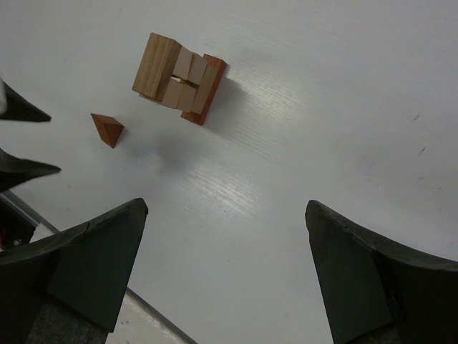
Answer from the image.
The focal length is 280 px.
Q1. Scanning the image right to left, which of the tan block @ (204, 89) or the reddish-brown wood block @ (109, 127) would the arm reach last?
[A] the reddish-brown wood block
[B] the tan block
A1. [A]

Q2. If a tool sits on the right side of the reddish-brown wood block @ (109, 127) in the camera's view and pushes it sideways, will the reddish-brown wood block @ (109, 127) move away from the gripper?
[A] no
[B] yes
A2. [B]

